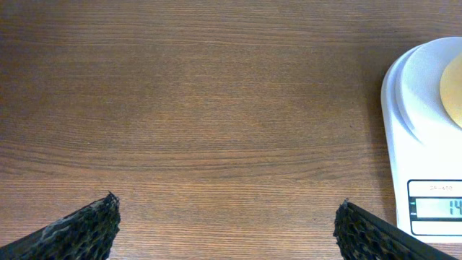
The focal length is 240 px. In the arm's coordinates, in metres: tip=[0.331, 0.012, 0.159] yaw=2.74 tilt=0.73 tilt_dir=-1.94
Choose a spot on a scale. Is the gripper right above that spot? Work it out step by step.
Scale: at (422, 130)
Spot straight below the gripper: (235, 202)
Offset right in the picture ≈ 0.193 m
Offset up in the picture ≈ 0.072 m
Picture right, in the arm's axes = (cos(yaw), sin(yaw)) = (cos(2.74), sin(2.74)) = (-0.920, 0.391)
Picture up, in the arm's axes = (-sin(yaw), cos(yaw)) = (-0.391, -0.920)
Move = offset right * picture right + offset up * picture up = 0.193 * (-0.920, 0.391) + 0.072 * (-0.391, -0.920) = (-0.206, 0.009) m
Goal = tip + move = (0.331, 0.012) + (-0.206, 0.009) = (0.125, 0.021) m
Distance to move = sqrt((-0.206)^2 + 0.009^2) = 0.206 m
Lined up (within 0.02 m)? 0.206 >= 0.02, so no
